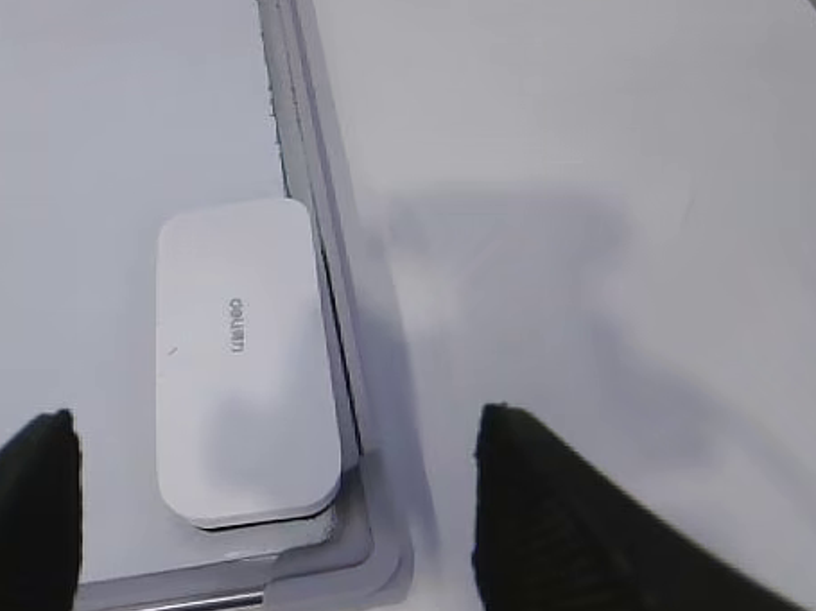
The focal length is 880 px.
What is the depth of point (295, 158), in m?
0.383
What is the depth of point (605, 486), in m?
0.096
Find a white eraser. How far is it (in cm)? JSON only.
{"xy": [243, 359], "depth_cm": 29.2}
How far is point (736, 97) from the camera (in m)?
0.384
